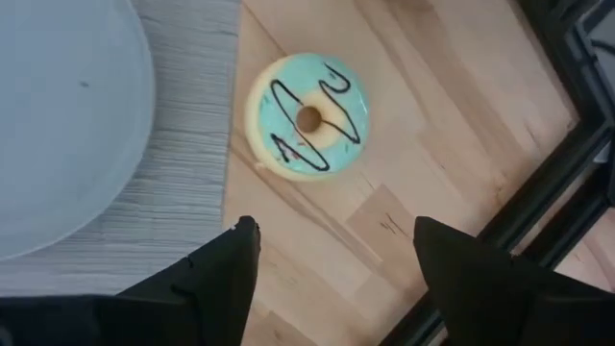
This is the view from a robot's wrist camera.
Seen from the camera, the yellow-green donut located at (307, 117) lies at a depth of 199mm.
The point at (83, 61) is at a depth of 179mm.
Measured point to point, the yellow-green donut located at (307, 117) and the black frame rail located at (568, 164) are 236mm apart.
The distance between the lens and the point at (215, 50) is 199mm.
